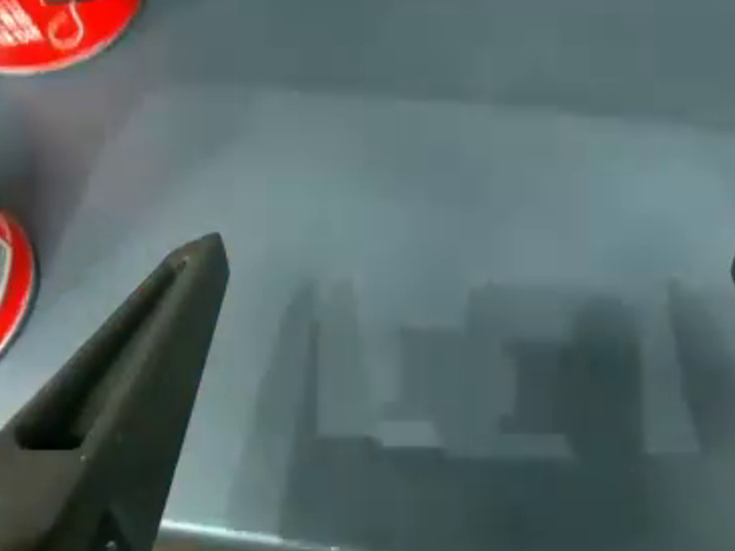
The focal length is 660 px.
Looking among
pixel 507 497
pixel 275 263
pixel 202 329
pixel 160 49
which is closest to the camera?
pixel 202 329

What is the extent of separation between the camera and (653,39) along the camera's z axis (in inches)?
8.66

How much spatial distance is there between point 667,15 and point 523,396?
152 mm

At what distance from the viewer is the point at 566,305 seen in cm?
17.6

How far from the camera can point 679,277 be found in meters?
0.177

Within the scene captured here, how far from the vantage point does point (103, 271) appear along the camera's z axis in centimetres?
19.4

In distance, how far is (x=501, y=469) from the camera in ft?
0.520

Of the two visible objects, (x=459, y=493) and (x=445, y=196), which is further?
(x=445, y=196)

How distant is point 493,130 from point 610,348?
78mm

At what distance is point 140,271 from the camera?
7.56 inches

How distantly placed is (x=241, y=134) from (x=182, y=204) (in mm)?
30

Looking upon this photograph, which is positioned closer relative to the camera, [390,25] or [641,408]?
[641,408]

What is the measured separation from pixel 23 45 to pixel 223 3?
0.217ft

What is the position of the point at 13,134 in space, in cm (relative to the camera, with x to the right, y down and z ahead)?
(-11.5, -4.6, 22.4)

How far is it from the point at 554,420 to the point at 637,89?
0.381 feet

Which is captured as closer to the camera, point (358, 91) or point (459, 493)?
point (459, 493)

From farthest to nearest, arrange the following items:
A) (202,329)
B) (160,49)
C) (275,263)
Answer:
(160,49), (275,263), (202,329)

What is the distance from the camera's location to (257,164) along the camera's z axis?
0.676ft

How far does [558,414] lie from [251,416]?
78 millimetres

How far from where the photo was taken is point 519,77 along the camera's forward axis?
0.215 metres

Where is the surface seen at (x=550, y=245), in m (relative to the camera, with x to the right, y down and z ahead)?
(0.052, -0.009, 0.186)

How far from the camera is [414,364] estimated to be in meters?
0.172

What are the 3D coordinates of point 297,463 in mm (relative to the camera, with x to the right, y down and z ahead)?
(-17, 46, 163)
